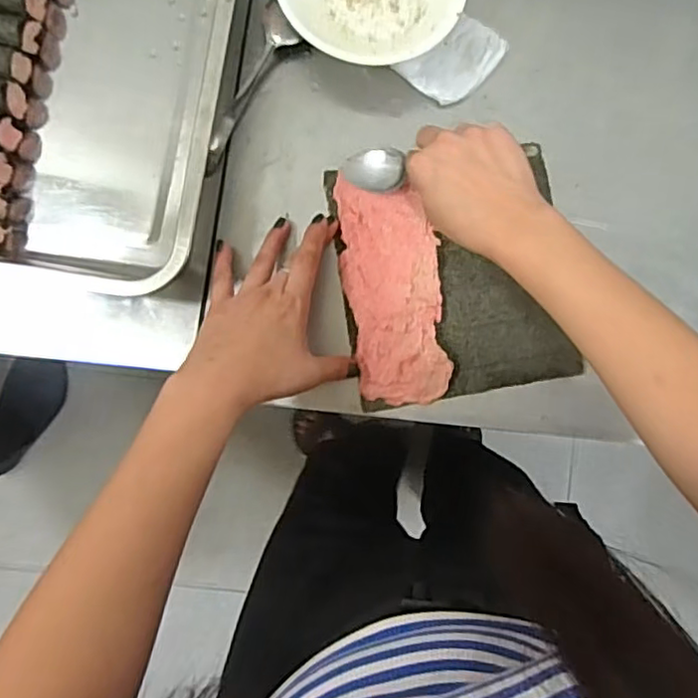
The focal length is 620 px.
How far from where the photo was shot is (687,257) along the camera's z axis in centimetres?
46.5

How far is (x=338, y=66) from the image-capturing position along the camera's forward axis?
503mm

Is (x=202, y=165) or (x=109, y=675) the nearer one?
(x=109, y=675)

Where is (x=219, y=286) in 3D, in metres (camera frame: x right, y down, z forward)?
(-0.090, -0.048, 0.474)

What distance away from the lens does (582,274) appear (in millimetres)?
341

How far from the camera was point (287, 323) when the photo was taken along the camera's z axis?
0.443 metres

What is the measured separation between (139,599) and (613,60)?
1.686ft

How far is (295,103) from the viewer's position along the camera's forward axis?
50.3cm

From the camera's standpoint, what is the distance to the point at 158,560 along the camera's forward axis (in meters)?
0.359

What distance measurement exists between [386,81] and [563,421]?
1.030 ft

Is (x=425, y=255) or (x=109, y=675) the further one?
(x=425, y=255)

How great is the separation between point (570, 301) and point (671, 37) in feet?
1.024

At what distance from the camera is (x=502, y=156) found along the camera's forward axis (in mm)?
376

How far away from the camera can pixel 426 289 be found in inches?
18.90

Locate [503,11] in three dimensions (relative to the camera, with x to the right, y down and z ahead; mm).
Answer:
(133, -288, 489)

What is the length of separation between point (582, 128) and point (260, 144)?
0.266 meters

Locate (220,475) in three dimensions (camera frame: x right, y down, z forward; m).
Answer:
(-0.232, 0.238, 1.276)

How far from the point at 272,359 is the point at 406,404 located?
0.118 meters

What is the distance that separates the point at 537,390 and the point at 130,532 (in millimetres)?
297

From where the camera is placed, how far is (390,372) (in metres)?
0.479
